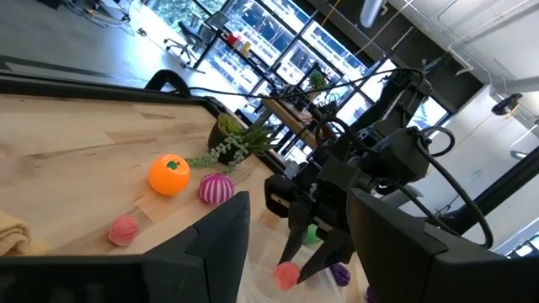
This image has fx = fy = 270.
the toy orange physical width: 0.048 metres
estimated 3D distance, the striped ball at pixel (x=216, y=189) to the toy orange at pixel (x=169, y=176): 0.081 metres
the striped ball-the toy orange closer to camera: the toy orange
